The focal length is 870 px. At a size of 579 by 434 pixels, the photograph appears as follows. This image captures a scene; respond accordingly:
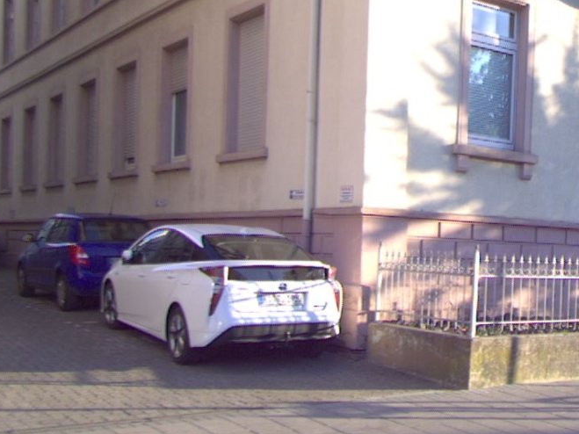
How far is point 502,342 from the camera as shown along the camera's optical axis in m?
8.86

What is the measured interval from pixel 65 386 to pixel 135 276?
9.89 feet

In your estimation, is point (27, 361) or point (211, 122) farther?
point (211, 122)

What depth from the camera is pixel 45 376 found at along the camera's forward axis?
29.1ft

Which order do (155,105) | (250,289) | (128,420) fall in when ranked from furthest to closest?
(155,105), (250,289), (128,420)

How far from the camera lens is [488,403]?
7803 mm

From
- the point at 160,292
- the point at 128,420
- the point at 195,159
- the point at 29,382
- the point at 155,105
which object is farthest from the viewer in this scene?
the point at 155,105

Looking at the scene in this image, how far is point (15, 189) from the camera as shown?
26.9 metres

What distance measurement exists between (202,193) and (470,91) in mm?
5248

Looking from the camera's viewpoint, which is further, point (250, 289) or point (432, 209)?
point (432, 209)

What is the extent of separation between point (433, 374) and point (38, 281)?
848 centimetres

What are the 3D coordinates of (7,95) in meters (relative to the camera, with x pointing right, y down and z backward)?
(-7.96, -3.34, -27.93)

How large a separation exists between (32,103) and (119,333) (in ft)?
48.8

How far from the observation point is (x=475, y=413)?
7328mm

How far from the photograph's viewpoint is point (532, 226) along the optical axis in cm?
1186

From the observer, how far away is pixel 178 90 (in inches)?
668

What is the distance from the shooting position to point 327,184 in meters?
11.5

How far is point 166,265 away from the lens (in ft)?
34.4

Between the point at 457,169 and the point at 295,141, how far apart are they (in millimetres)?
2315

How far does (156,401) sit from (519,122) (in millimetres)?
6570

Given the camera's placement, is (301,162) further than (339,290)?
Yes

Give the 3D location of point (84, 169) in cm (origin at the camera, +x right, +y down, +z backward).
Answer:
(-454, -101, -2151)

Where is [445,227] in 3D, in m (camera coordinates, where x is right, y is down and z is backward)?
(2.02, 0.13, -11.16)
